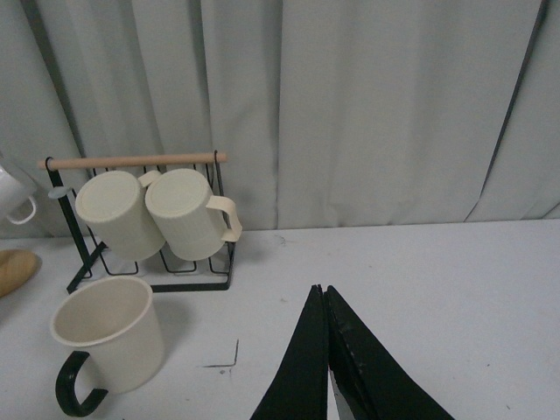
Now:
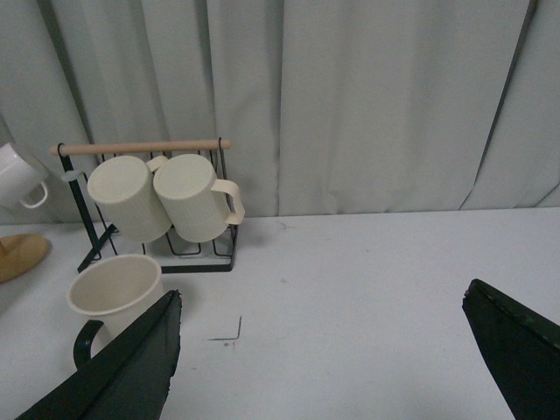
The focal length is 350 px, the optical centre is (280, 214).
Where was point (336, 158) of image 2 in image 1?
[337, 170]
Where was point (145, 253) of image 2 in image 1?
[138, 271]
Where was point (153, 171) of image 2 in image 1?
[145, 187]
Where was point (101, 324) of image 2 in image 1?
[86, 355]
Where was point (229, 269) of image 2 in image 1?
[226, 288]
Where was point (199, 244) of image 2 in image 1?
[194, 262]
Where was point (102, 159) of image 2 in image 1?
[94, 173]
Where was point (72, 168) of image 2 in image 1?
[61, 183]
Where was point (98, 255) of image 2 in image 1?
[89, 273]
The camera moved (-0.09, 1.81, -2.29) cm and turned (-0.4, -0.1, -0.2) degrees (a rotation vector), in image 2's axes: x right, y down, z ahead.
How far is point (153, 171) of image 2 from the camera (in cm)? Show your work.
Match in image 1: (145, 187)
Lens distortion: small
Corrected for the turn = (145, 187) rotated by (0.4, 0.1, 0.2) degrees = (146, 184)
Disparity in y = 184 - 171 = 13 px
Pixels from centre = 184 - 214 = -30 px
Depth = (focal length × move down - pixels from centre × move ahead) / disparity = (350 × 1.81 - (-30) × (-2.29)) / 13 = (633.5 - 68.7) / 13 = 564.8 / 13 = 43.4 cm
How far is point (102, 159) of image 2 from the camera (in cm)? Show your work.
Match in image 1: (94, 173)
Lens distortion: small
Corrected for the turn = (94, 173) rotated by (0.4, 0.1, 0.2) degrees = (95, 170)
Disparity in y = 170 - 159 = 11 px
Pixels from centre = 170 - 214 = -44 px
Depth = (focal length × move down - pixels from centre × move ahead) / disparity = (350 × 1.81 - (-44) × (-2.29)) / 11 = (633.5 - 100.76) / 11 = 532.74 / 11 = 48.4 cm
